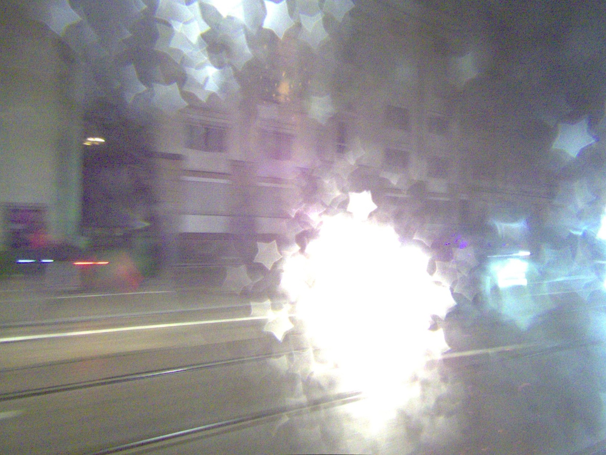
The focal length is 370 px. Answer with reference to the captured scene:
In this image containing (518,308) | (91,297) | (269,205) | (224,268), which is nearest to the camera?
(518,308)

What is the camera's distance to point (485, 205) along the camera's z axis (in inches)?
1095

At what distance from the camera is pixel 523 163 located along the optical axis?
2982 centimetres

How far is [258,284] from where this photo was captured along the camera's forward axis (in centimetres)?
1005

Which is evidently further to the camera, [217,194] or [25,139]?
[25,139]

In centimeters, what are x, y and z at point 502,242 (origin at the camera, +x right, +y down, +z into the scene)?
(413, 30, 743)

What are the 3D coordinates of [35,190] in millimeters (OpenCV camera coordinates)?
(-14290, -1881, 21120)

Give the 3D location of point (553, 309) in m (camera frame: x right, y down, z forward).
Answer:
(4.96, 1.56, 7.03)

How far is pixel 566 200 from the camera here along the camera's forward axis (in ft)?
49.8

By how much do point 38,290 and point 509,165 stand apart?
31216 millimetres

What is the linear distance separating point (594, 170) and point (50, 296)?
1700 inches

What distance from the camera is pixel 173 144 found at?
18.3 metres

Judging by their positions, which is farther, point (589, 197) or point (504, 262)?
point (589, 197)

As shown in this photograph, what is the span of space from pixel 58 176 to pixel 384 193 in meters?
20.0

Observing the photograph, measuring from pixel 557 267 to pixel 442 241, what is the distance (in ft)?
35.2

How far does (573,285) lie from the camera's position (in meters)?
10.5

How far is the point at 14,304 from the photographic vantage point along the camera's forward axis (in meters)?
8.30

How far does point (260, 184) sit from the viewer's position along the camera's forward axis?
66.3 ft

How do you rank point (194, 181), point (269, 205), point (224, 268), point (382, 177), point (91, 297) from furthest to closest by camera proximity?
point (382, 177), point (269, 205), point (194, 181), point (224, 268), point (91, 297)

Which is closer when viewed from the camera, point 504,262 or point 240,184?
point 504,262

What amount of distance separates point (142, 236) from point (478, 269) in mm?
30234

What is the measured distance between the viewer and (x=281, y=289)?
9652mm

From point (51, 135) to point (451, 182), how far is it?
24.9 m
